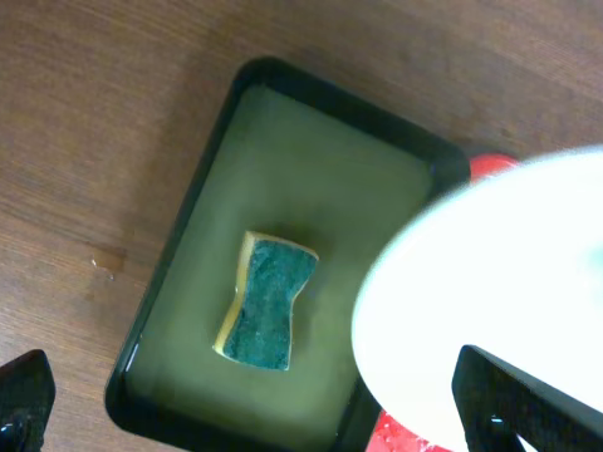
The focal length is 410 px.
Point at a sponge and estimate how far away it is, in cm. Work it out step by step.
Location: (266, 303)
Edge pixels: (248, 364), (283, 238)
Size in pixels = √((283 - 248)² + (364 - 238)²) = 131 px
True size ≈ 9.2 cm
Distance = focal length × true size / size in pixels = 410 × 9.2 / 131 = 28.8 cm
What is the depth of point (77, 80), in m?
0.30
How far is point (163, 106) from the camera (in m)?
0.31
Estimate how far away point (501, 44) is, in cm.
35.2
